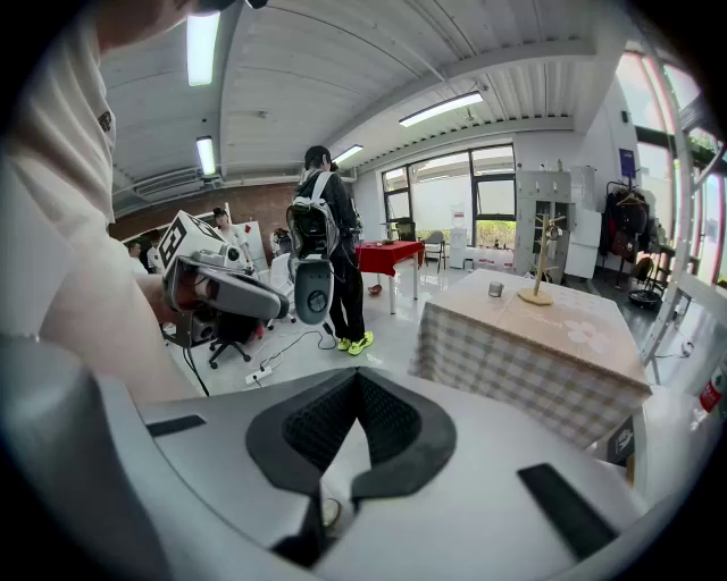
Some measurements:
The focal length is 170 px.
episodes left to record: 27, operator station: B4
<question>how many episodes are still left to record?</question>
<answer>27 episodes</answer>
<question>Depth-wise, pixel <393, 335> or pixel <264, 233>: which comes first?</question>
<answer>pixel <393, 335></answer>
<question>Distance, pixel <354, 352> to pixel <230, 179> in centimeters? Number only.</question>
<answer>475</answer>
<question>Can you tell me which is farther away, pixel <485, 146> or the point at pixel <495, 289>?</question>
<answer>pixel <485, 146></answer>
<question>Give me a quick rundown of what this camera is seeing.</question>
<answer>It's a fisheye view of a bright indoor workspace, with a gripper's dark jaws in the foreground. A person with a backpack stands near the middle, and there are cloth-covered tables, a wooden stand and large windows around the room. A few other people are visible in the background on the left.</answer>
<question>Estimate how far pixel <258, 170> lies from pixel <264, 233> in the physical scene. Report lengths in centimeters. Number only.</question>
<answer>167</answer>
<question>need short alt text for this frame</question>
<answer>Fisheye view from a gripper in a bright room with covered tables and people standing around.</answer>
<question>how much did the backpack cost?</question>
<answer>Can't tell from the photo.</answer>
